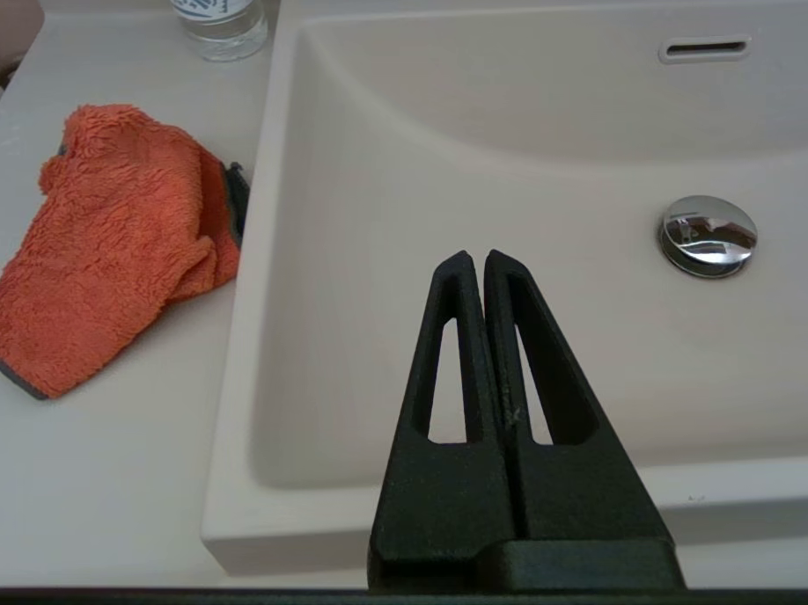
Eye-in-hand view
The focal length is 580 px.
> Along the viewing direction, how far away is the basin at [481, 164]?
46.2 centimetres
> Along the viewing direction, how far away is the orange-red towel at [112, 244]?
29.5 centimetres
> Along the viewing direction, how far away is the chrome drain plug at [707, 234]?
41.8 centimetres
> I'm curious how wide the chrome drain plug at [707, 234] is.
6.7 centimetres
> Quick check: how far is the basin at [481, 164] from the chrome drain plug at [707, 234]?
17.7 centimetres
